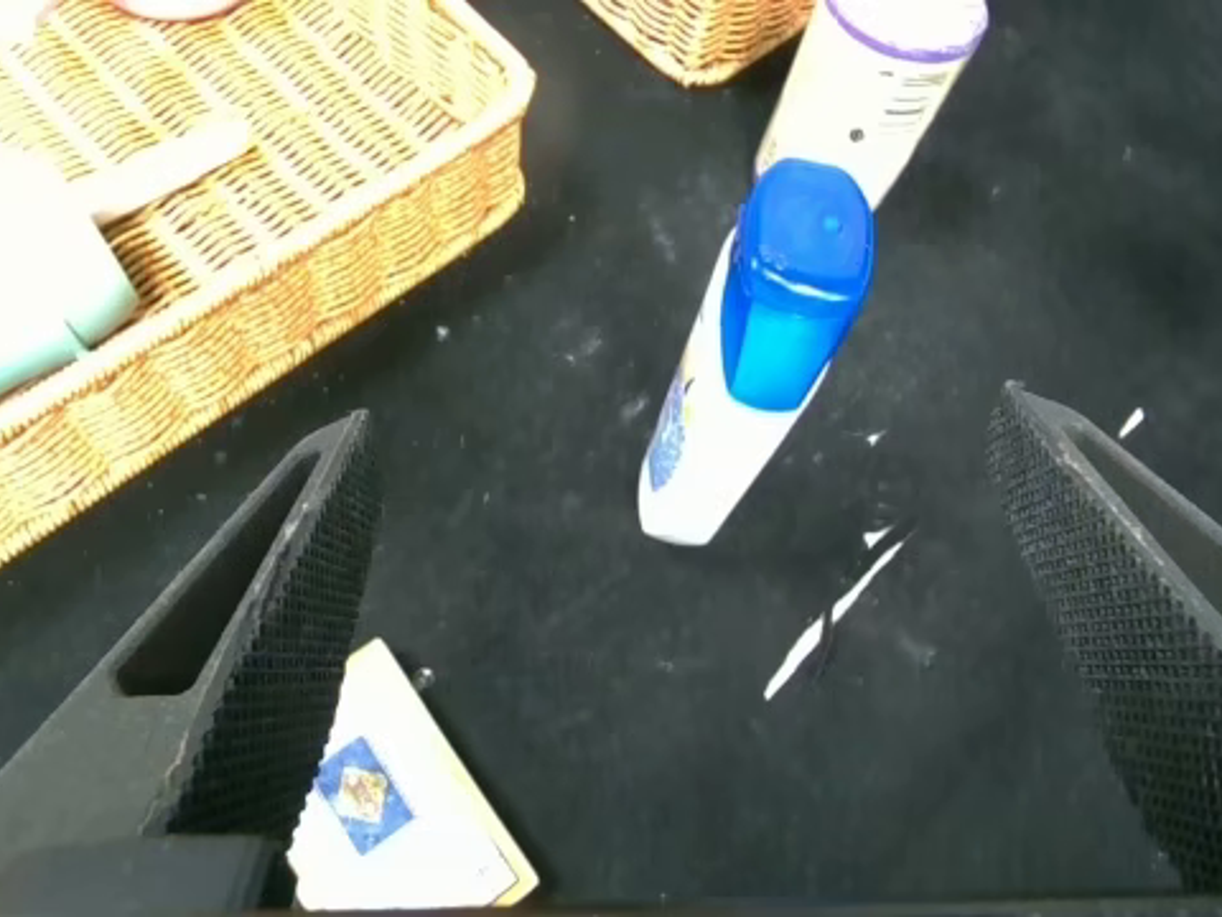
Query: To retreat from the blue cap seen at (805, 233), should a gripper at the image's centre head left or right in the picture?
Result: Left
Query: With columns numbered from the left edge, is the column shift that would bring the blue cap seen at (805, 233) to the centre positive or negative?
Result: Negative
